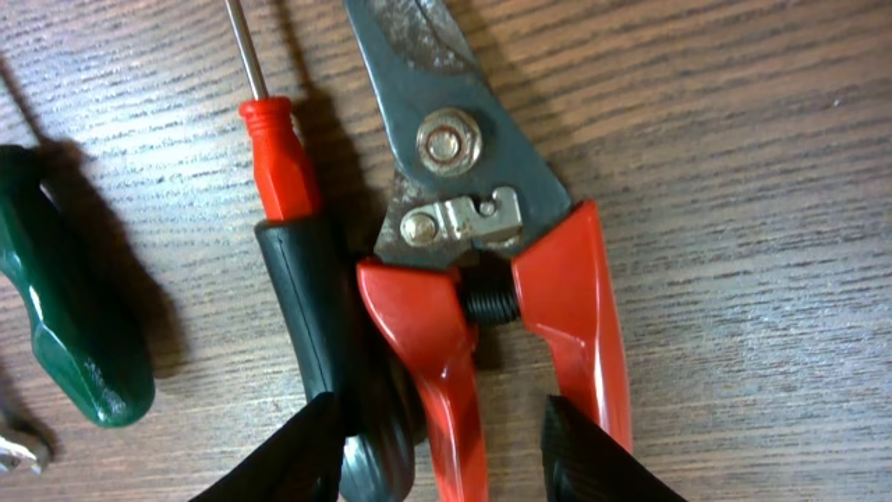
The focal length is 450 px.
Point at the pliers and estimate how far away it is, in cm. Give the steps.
Pixel: (481, 197)
Opposite edges: (377, 257), (596, 216)
Size in the image = sqrt((596 - 377)^2 + (257 - 216)^2) = 223 px
Actual size ≈ 4.3 cm
Distance = focal length * actual size / size in the image = 450 * 4.3 / 223 = 8.7 cm
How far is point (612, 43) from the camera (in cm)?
8.6
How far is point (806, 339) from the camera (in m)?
0.099
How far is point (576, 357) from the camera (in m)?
0.088
